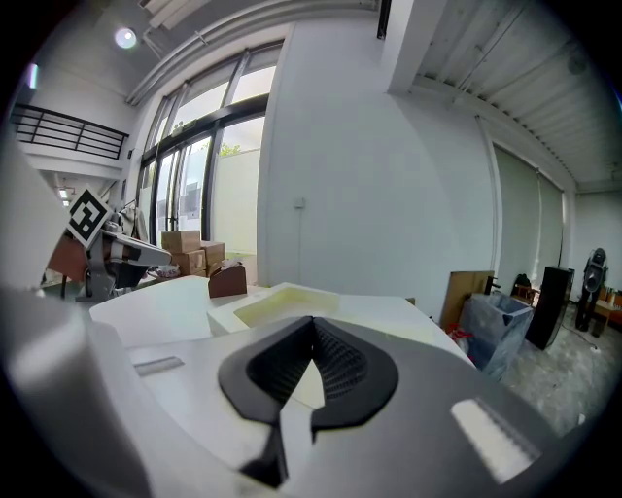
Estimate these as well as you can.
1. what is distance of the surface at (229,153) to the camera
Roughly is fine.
157 cm
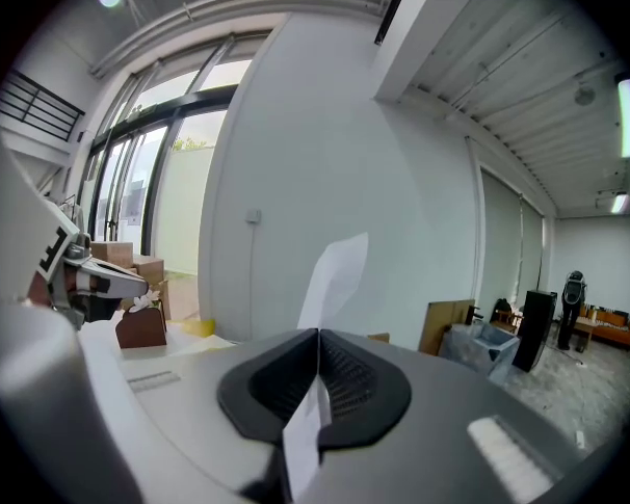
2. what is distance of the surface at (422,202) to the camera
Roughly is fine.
102 cm
